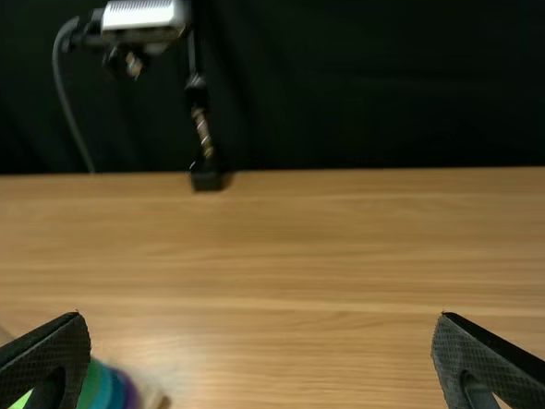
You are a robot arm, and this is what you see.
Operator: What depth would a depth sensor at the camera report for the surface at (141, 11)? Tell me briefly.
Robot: Approximately 0.334 metres.
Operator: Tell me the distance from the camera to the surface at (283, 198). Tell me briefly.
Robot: About 0.527 metres.
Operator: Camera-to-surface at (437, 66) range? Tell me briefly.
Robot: I'd say 0.532 metres.
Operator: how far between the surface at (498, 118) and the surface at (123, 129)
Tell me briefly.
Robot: My estimate is 0.654 metres.
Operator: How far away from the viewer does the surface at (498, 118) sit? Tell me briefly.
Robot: Around 0.568 metres.
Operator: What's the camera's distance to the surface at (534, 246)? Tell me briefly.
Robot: That's 0.427 metres.
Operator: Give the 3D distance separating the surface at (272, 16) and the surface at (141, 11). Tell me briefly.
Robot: That's roughly 0.247 metres.
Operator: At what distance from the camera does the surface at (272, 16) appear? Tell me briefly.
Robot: Roughly 0.526 metres.
